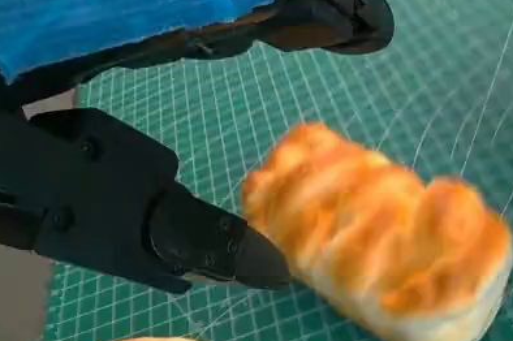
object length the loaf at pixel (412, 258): 10.1 cm.
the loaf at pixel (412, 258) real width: 5.6 cm.
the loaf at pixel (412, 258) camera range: 17.1 cm.
